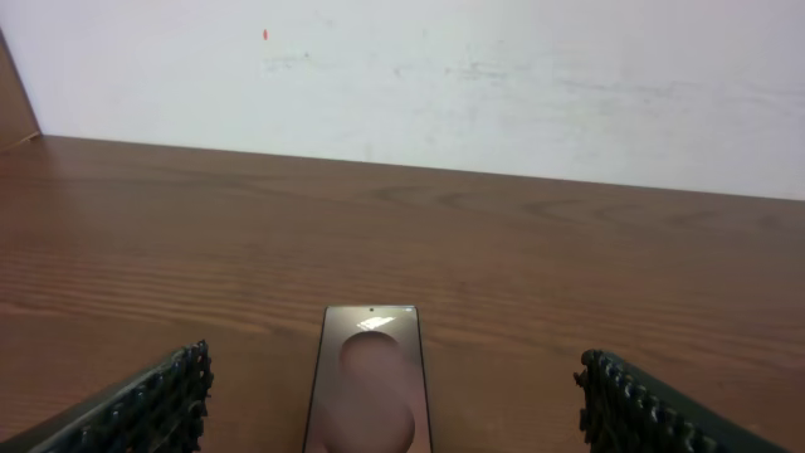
(1) Q: lateral offset of the phone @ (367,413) from the end effector's fingertips.
Solution: 2.4 cm left
(2) how much further forward from fingertips to the phone
Solution: 11.1 cm
